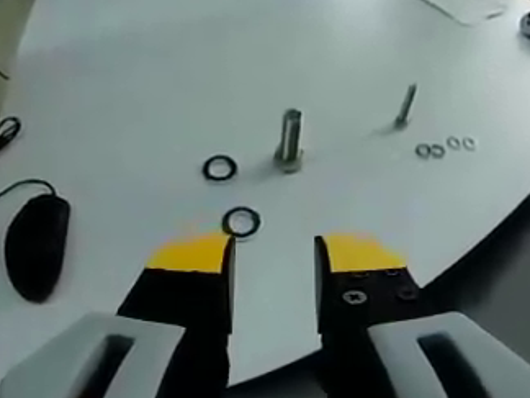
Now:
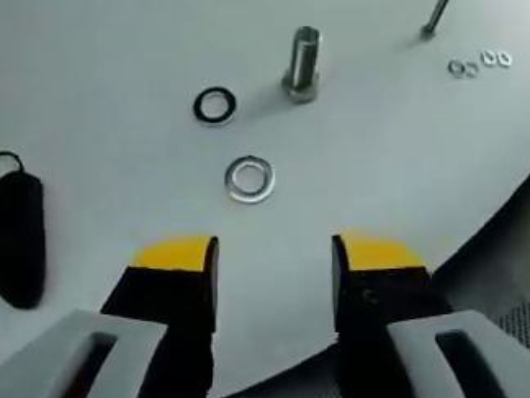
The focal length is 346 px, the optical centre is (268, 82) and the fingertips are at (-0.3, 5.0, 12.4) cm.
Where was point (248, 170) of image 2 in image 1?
[241, 217]
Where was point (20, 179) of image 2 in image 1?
[51, 200]
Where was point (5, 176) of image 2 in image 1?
[38, 196]
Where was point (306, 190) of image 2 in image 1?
[289, 236]
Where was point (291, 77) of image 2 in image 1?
[282, 151]
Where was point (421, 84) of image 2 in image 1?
[391, 164]
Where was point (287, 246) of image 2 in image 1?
[268, 276]
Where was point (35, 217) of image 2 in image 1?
[60, 232]
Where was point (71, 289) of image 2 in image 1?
[80, 294]
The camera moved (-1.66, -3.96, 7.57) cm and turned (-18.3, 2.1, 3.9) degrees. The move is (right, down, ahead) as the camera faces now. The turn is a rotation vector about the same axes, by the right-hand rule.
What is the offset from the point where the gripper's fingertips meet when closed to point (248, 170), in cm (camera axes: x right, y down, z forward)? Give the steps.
In image 1: (241, 217)
Lens distortion: too large to triangulate
Depth ≈ 25.4 cm
Right of the camera = (x − centre x) × depth / focal length = (248 − 268) × 25.4 / 346 = -1.5 cm
Down from the camera = (y − centre y) × depth / focal length = (170 − 82) × 25.4 / 346 = 6.5 cm
Offset = (right, down, depth) − fingertips = (-1.5, 6.5, 25.4) − (-0.3, 5.0, 12.4) = (-1.2, 1.5, 13.0) cm
Between the fingers? no
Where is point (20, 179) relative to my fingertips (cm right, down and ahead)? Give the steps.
In image 1: (51, 200)
Lens distortion: too large to triangulate
Depth ≈ 22.4 cm
Right of the camera ≈ -20.6 cm
Down from the camera ≈ 8.0 cm
Offset = (right, down, depth) − fingertips = (-20.6, 8.0, 22.4) − (-0.3, 5.0, 12.4) = (-20.3, 3.0, 10.0) cm
Between the fingers? no
